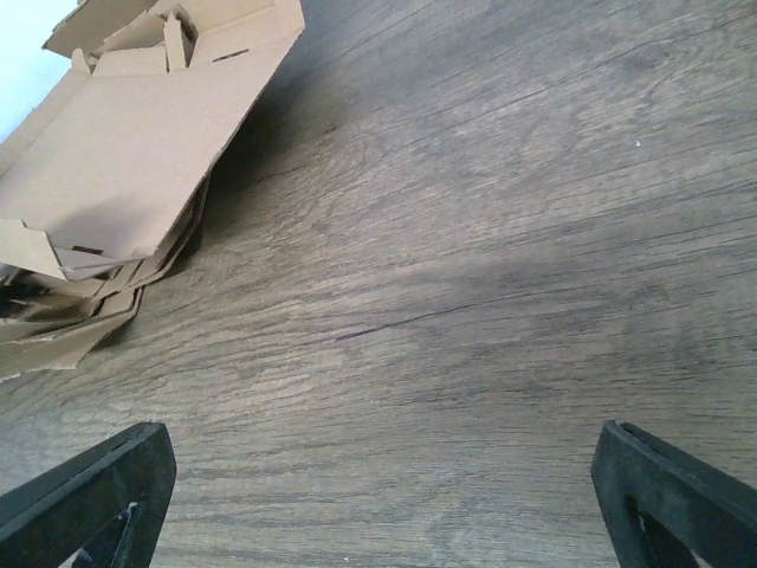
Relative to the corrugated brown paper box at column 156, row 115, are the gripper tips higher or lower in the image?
Lower

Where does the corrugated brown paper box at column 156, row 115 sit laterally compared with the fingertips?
Left 0.189 m

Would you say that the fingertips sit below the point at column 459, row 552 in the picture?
No

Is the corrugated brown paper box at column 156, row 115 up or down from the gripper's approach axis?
Up

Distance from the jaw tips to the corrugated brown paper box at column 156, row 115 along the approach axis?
0.331 m

